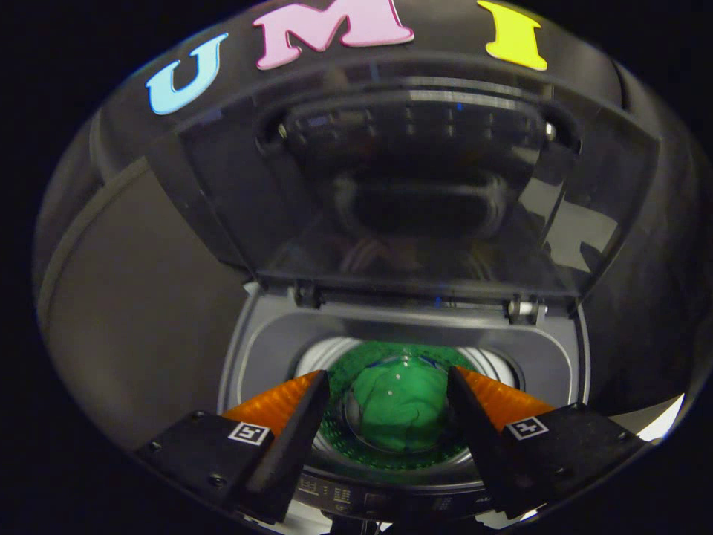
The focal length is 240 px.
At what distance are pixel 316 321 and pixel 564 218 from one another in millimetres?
253

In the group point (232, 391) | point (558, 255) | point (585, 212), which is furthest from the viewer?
point (232, 391)

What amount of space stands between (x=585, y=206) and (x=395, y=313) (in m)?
0.197

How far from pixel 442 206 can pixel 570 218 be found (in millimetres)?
100

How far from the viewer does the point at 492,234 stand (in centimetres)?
15.1

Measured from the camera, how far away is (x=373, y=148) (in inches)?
4.94

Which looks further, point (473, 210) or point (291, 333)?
point (291, 333)

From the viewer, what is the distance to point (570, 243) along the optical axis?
131 millimetres

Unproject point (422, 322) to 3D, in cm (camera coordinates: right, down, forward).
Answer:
(5.9, 5.8, 20.8)

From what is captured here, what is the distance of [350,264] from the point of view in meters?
0.215

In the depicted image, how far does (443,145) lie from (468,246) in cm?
9.0

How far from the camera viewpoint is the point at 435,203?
0.146 m

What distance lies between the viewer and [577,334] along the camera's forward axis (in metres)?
0.174

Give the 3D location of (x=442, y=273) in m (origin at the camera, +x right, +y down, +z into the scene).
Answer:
(0.073, 0.005, 0.196)

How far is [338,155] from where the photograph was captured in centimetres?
13.4

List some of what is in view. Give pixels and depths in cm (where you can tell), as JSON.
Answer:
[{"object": "washing machine", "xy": [245, 349]}, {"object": "green garment", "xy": [398, 409]}, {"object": "lid", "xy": [420, 193], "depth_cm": 14.3}, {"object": "hinges", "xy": [523, 308], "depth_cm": 18.2}, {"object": "drum", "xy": [341, 355]}, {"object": "control strip", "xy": [345, 493]}]

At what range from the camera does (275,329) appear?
0.776 feet

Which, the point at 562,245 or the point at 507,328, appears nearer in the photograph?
the point at 562,245
